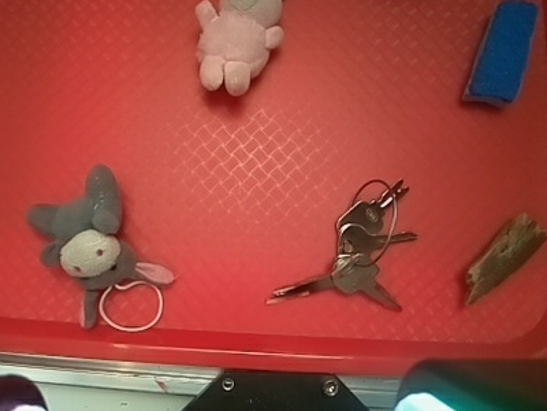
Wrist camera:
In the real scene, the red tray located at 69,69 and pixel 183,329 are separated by 0.175 metres, point to point.
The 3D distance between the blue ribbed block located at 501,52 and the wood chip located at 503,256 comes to 0.126 metres.
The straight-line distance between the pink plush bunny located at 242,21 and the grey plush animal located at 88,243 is 0.153 metres.
